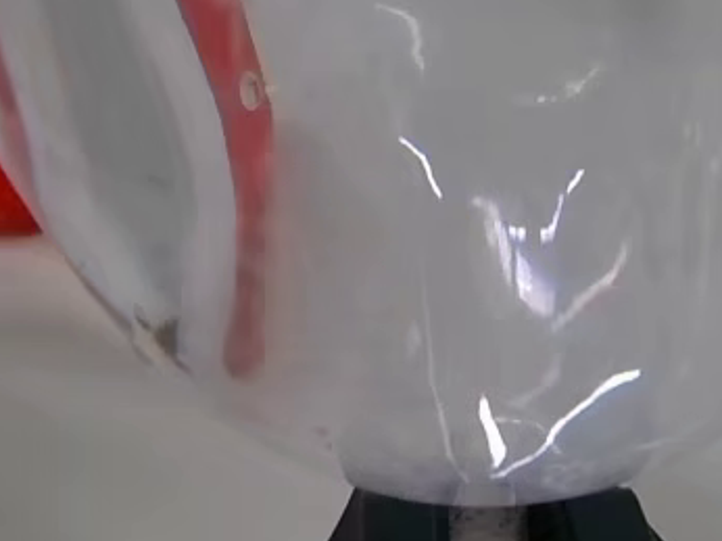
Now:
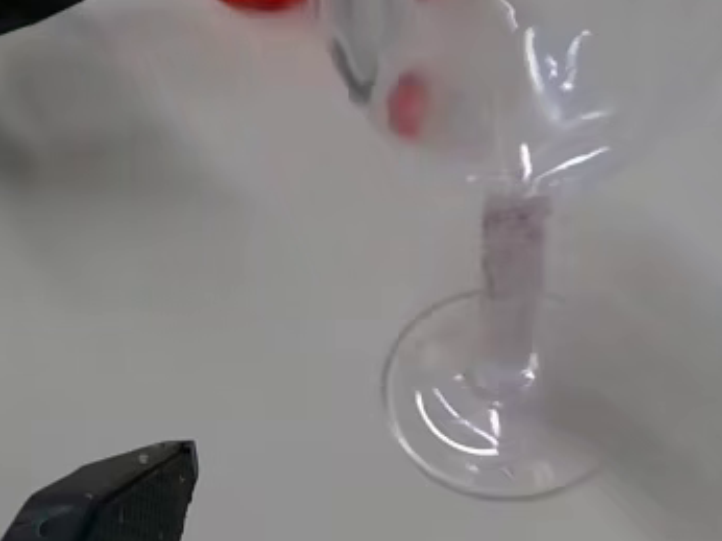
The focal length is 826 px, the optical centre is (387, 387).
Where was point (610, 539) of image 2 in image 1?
out of view
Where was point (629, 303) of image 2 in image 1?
hidden
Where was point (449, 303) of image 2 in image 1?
out of view
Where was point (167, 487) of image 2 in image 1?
on the gripper
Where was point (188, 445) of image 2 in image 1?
on the gripper
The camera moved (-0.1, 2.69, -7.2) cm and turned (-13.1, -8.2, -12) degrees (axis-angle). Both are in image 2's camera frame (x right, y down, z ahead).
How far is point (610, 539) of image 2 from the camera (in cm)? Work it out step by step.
In image 1: out of view, so can't triangulate
Depth ~ 19.5 cm
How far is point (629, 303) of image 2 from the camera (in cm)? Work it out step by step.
In image 1: hidden, so can't triangulate
Depth ~ 23.2 cm
